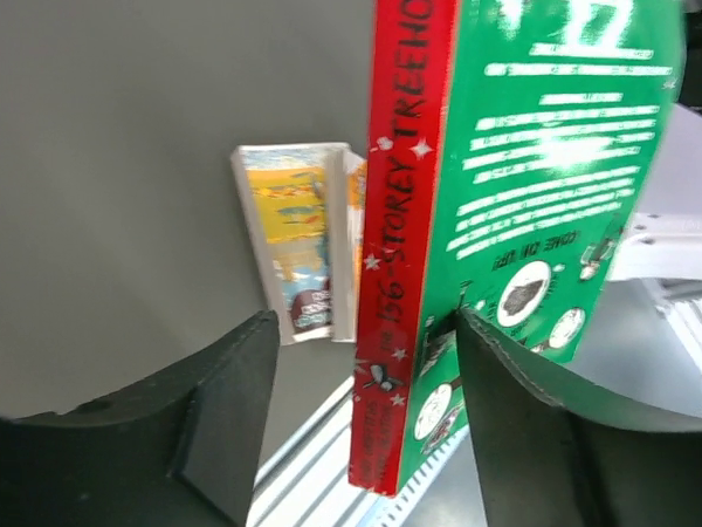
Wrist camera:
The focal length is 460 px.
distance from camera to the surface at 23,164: 380 millimeters
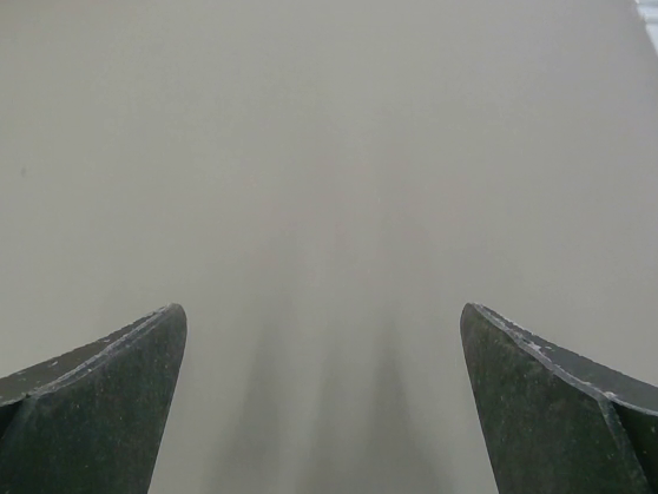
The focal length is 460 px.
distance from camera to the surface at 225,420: 205 millimeters
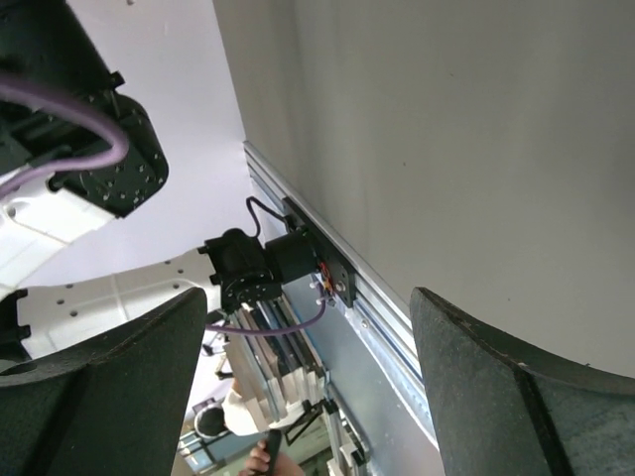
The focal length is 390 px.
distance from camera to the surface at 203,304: 144 millimeters
